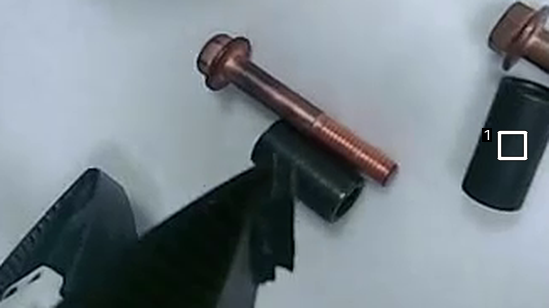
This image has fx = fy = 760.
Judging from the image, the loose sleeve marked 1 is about 36 mm long.
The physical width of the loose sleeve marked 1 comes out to 17 mm.
